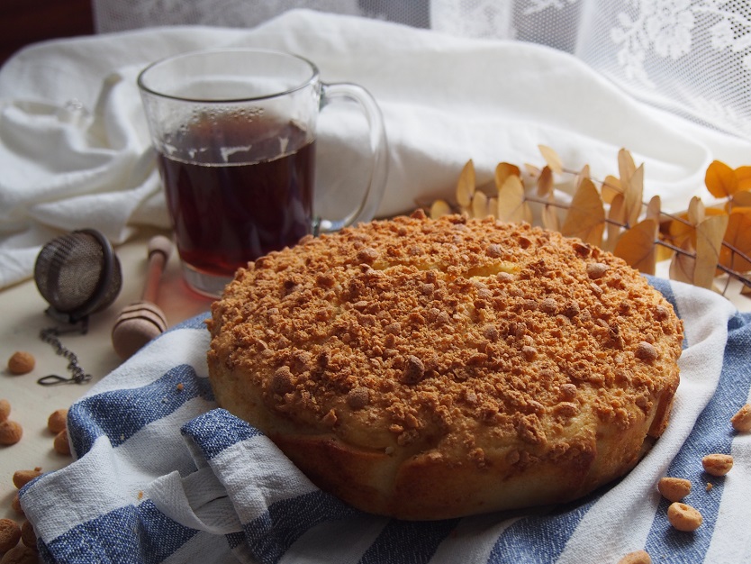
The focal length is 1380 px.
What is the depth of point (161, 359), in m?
0.60
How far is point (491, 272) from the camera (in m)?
0.59
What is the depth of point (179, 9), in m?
0.90
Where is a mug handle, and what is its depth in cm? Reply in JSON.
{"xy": [375, 149], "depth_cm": 72.7}
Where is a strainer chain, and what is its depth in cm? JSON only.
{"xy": [68, 355], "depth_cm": 65.5}
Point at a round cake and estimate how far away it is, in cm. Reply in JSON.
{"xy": [449, 363], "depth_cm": 53.9}
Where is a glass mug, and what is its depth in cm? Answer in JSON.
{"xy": [246, 155], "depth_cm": 67.3}
